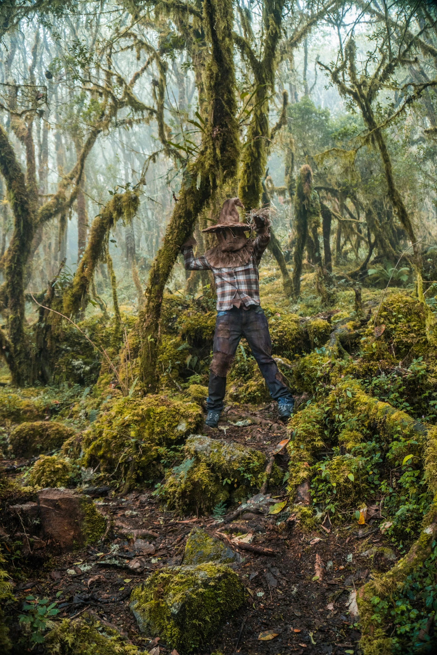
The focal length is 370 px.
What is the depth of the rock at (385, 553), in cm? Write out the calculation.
Endpoints: (360, 553), (396, 559)
Actual size ≈ 23.1 cm
Apparent size = √((396 − 360)² + (559 − 553)²) = 36 px
Distance = focal length × actual size ÷ apparent size = 370 × 23.1 ÷ 36 = 237.4 cm
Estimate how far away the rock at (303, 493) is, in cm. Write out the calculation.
Endpoints: (307, 479), (304, 505)
Actual size ≈ 21.3 cm
Apparent size = √((307 − 304)² + (505 − 479)²) = 26 px
Distance = focal length × actual size ÷ apparent size = 370 × 21.3 ÷ 26 = 303.1 cm
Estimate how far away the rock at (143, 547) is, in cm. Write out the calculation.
Endpoints: (133, 547), (154, 547)
Actual size ≈ 16.5 cm
Apparent size = 154 − 133 = 21 px
Distance = focal length × actual size ÷ apparent size = 370 × 16.5 ÷ 21 = 290.7 cm
